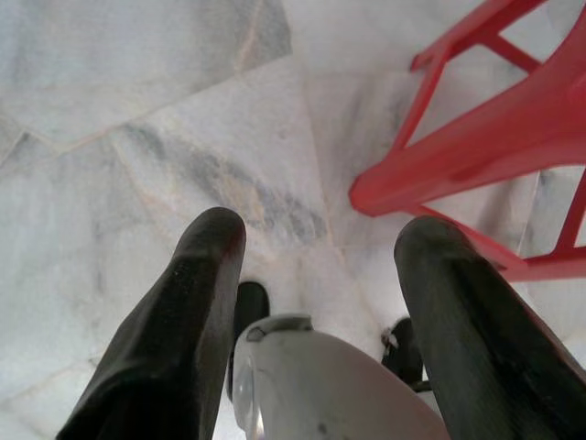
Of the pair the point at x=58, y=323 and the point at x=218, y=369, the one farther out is the point at x=58, y=323.
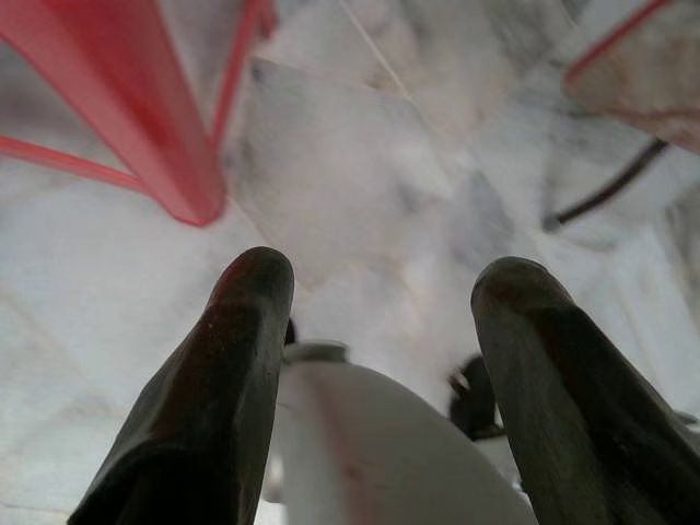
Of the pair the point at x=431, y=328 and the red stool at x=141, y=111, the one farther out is the point at x=431, y=328.
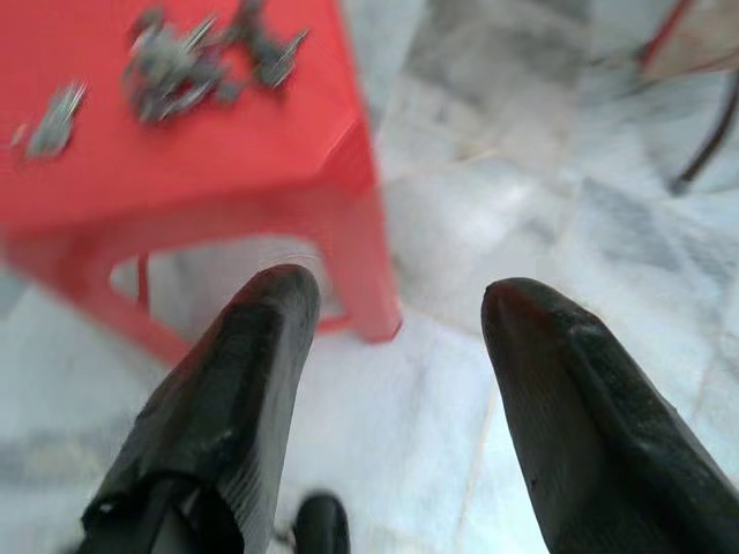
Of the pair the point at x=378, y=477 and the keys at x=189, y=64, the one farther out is the point at x=378, y=477.
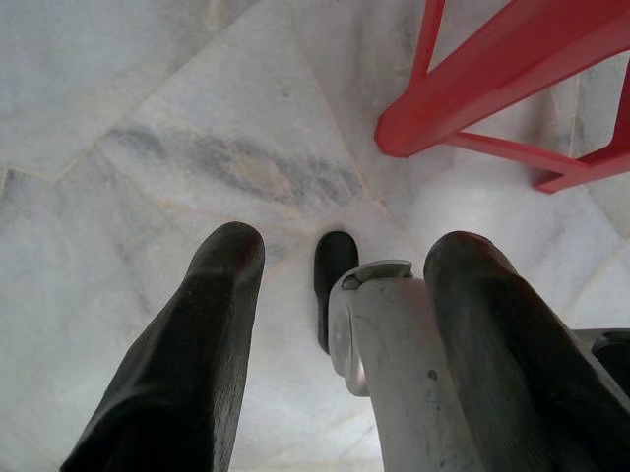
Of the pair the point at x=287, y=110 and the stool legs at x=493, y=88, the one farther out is the point at x=287, y=110.
